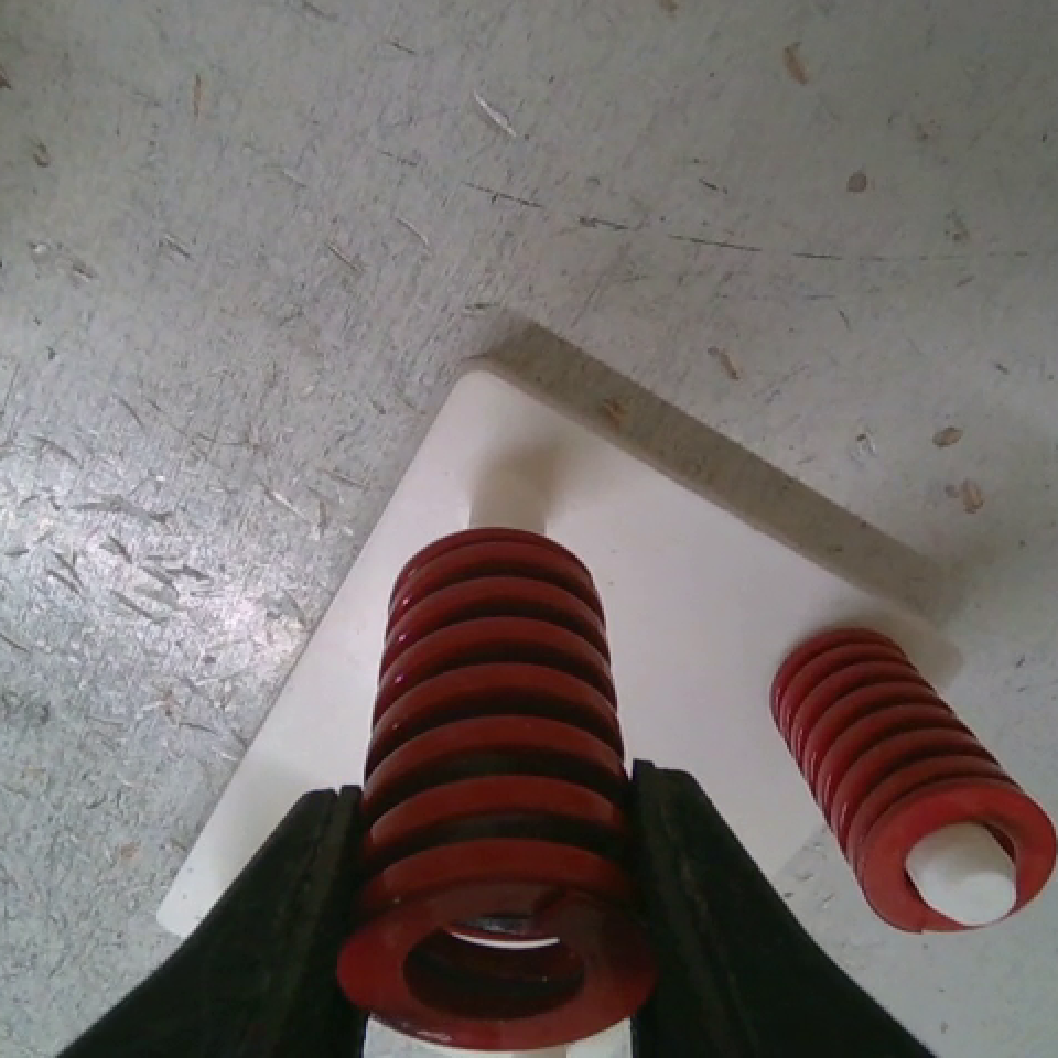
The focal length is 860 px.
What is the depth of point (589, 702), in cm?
9.6
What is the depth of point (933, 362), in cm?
16.9
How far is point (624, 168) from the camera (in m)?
0.159
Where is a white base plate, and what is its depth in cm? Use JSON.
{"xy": [710, 600], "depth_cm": 17.7}
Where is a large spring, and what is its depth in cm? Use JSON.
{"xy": [501, 935], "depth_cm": 8.2}
